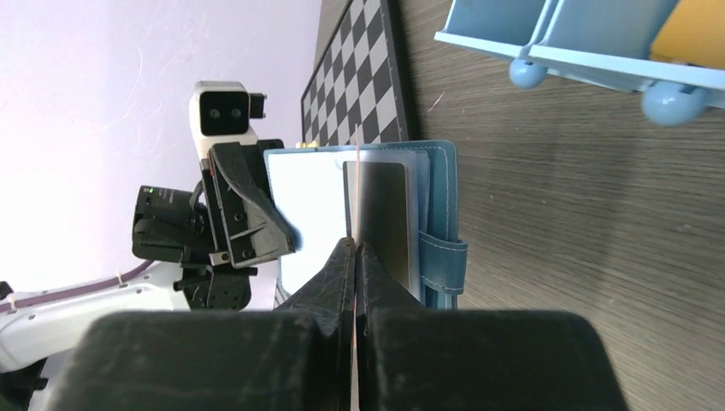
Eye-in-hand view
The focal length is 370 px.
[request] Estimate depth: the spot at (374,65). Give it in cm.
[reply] 40.8 centimetres
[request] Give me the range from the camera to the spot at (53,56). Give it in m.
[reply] 0.592 metres
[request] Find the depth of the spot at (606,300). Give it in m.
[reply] 0.189 metres
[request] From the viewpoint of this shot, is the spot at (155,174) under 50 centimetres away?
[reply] no
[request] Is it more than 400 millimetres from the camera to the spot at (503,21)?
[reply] no
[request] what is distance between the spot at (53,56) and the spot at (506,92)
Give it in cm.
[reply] 70.8 centimetres
